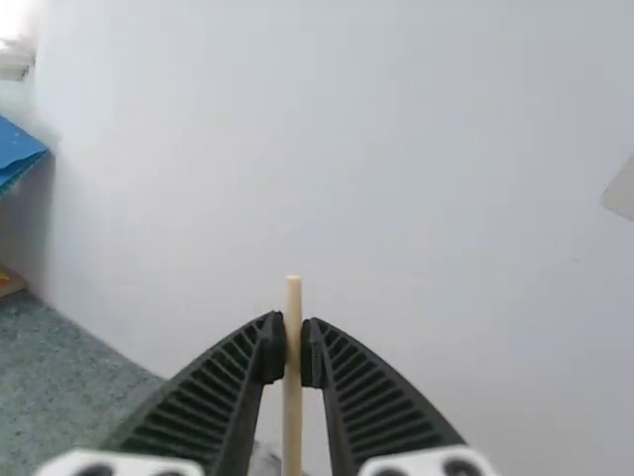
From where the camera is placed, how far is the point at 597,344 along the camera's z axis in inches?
11.96

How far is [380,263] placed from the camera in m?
0.350

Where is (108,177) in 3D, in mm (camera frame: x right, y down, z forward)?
(-214, -60, 439)

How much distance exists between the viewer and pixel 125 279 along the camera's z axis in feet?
1.542

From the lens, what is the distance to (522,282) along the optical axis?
312mm

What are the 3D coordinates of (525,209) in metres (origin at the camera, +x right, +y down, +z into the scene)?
(0.132, -0.019, 0.298)

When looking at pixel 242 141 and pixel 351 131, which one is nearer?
pixel 351 131

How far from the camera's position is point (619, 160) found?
269 mm

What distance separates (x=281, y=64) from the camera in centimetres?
33.7

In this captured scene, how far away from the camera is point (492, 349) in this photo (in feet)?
1.096

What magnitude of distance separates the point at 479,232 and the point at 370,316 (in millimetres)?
113

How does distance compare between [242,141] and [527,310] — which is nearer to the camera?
[527,310]

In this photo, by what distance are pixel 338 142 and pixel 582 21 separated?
0.168m

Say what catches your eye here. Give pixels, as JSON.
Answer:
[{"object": "wooden chopstick", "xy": [294, 297]}]

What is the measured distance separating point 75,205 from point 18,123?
105 mm

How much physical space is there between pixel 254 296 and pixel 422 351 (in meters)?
0.157

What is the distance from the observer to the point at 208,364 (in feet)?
0.334

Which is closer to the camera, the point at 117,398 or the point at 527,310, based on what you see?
the point at 527,310
